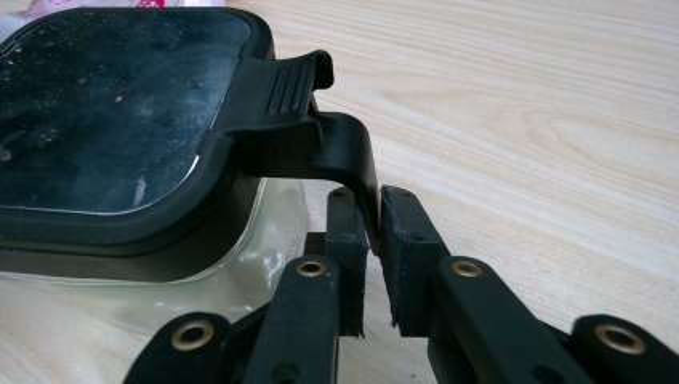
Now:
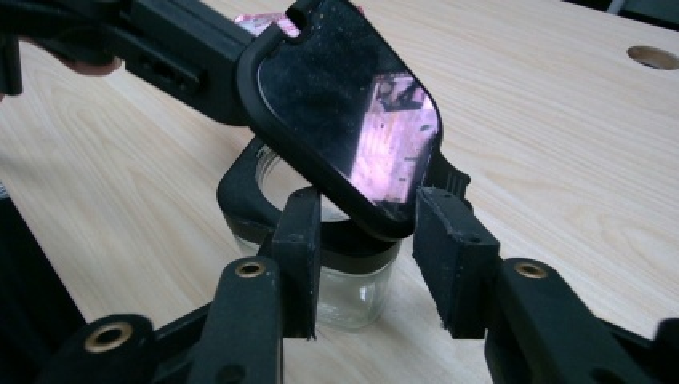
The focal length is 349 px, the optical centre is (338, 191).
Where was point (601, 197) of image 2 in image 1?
[522, 92]
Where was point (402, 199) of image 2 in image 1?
moved
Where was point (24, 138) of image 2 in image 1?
out of view
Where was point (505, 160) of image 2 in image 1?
[406, 74]
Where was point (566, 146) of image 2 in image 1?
[475, 43]
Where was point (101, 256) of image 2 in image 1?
out of view
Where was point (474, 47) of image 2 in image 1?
out of view
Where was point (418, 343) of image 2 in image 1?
hidden
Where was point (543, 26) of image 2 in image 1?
out of view
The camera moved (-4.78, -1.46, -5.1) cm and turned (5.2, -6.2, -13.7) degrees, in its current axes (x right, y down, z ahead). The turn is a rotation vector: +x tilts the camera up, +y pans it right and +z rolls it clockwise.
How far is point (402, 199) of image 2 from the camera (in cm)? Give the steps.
In image 1: it moved, so can't triangulate
Depth ≈ 11.8 cm
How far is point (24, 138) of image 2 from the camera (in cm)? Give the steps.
In image 1: out of view, so can't triangulate
Depth ≈ 27.6 cm
